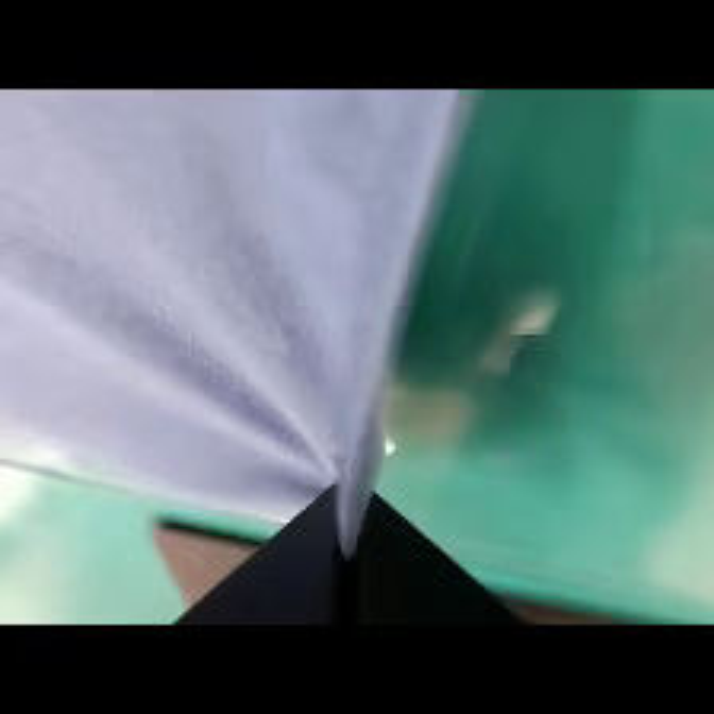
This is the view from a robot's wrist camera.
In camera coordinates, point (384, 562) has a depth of 12 centimetres.
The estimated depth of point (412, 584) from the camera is 11 centimetres.
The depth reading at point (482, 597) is 11 centimetres.
